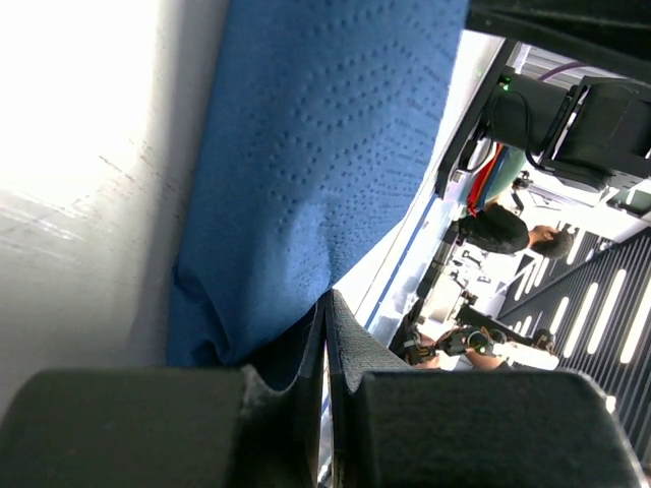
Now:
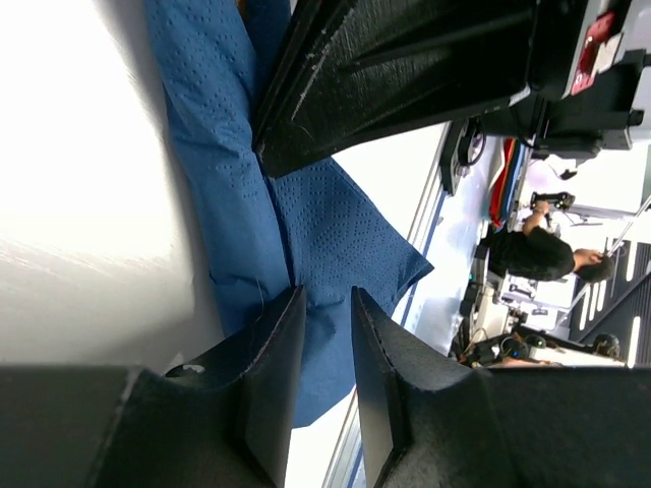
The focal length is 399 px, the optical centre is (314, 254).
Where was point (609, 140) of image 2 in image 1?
[617, 183]
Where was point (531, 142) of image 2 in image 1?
[536, 159]
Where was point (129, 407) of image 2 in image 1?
on the gripper
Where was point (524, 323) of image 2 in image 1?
[473, 305]
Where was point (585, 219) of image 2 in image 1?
[547, 202]
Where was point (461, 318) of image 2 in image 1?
[416, 298]
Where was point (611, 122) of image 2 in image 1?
[626, 165]
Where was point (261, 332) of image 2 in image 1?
on the gripper
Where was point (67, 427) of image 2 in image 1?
on the gripper
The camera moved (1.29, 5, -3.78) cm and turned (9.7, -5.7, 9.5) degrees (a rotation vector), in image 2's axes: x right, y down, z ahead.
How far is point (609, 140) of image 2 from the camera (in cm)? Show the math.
In image 1: (617, 183)
Lens distortion: too large to triangulate
Depth ≈ 34.2 cm
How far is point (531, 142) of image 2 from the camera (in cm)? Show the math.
In image 1: (536, 159)
Lens distortion: too large to triangulate
Depth ≈ 39.3 cm
